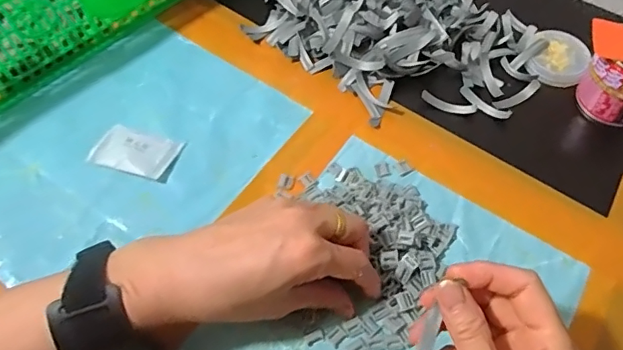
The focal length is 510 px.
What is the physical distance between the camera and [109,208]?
424 millimetres

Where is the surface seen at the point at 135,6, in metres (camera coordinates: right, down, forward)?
(-0.170, -0.166, 0.524)

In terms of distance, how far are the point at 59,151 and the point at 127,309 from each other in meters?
0.198

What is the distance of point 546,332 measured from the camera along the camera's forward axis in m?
0.264

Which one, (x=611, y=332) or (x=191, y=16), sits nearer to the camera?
(x=611, y=332)

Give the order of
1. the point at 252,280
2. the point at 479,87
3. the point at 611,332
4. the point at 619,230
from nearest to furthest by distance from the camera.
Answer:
the point at 252,280, the point at 611,332, the point at 619,230, the point at 479,87

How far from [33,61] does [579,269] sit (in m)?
0.487

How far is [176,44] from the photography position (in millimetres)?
514

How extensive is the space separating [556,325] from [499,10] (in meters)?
0.373

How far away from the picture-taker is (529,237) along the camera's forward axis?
1.277 ft

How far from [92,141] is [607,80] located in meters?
0.437

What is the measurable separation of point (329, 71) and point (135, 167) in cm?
18.9

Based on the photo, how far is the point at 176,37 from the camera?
0.519 meters

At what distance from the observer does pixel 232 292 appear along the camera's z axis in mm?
311

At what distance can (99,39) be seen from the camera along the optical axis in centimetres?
51.4

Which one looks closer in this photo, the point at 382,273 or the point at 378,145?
the point at 382,273

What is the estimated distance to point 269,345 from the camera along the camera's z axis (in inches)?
14.27

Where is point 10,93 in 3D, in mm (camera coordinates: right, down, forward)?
(-254, -72, 482)

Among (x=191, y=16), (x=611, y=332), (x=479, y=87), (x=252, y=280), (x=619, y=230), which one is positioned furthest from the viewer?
(x=191, y=16)

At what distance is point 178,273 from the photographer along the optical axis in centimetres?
31.2

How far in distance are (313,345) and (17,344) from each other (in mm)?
168

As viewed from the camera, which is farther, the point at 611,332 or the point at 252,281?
the point at 611,332

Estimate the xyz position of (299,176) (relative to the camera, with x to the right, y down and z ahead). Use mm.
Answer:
(-9, 0, 428)
